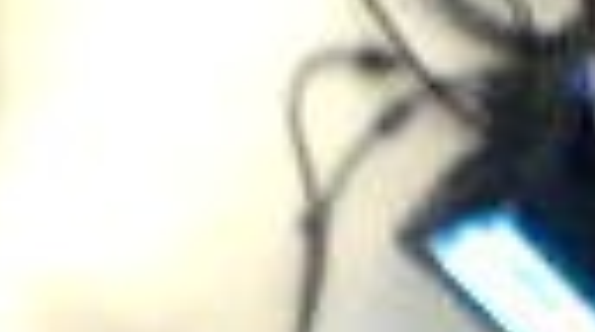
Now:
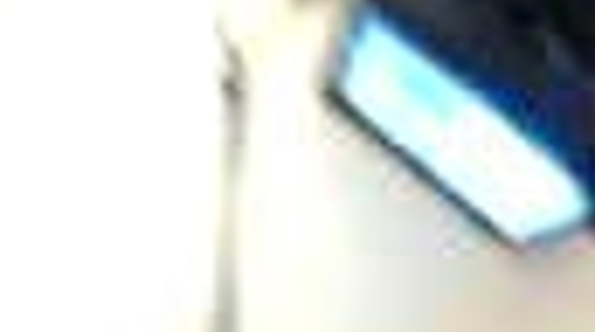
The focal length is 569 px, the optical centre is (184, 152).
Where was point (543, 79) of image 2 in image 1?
out of view
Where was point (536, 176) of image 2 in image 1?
out of view
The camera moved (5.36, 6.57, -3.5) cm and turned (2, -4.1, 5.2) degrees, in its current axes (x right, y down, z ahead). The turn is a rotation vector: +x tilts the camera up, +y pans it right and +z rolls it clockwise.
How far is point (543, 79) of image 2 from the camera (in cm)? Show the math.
In image 1: out of view, so can't triangulate
Estimated depth ≈ 17.8 cm
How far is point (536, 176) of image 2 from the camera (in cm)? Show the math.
In image 1: out of view, so can't triangulate
Estimated depth ≈ 19.6 cm
